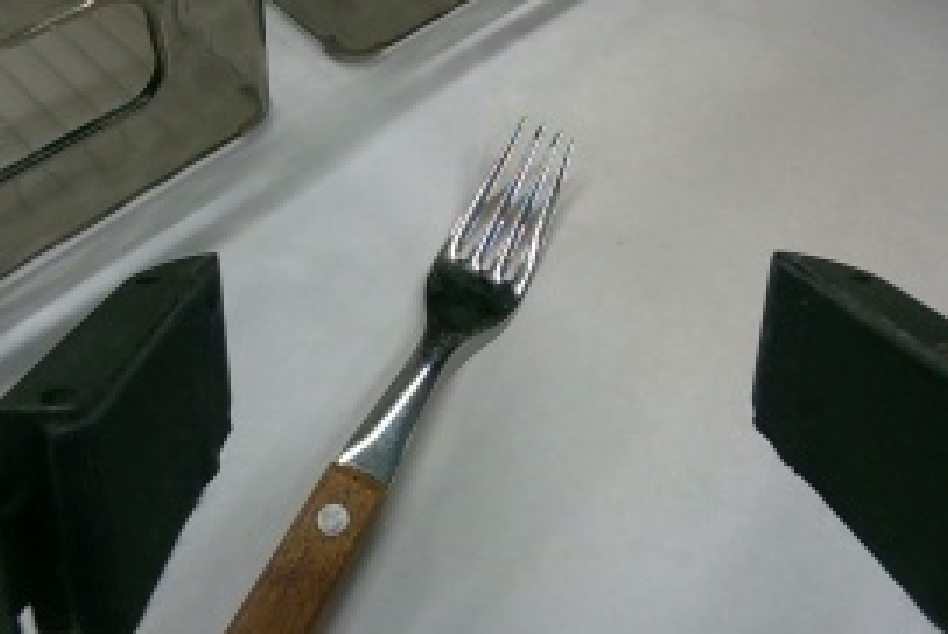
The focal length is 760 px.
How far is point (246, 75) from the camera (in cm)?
19.8
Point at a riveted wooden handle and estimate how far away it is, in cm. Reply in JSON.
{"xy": [281, 611], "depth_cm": 13.8}
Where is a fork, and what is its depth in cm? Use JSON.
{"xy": [480, 271], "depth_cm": 19.5}
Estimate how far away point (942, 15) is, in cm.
29.0
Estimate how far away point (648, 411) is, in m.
0.179
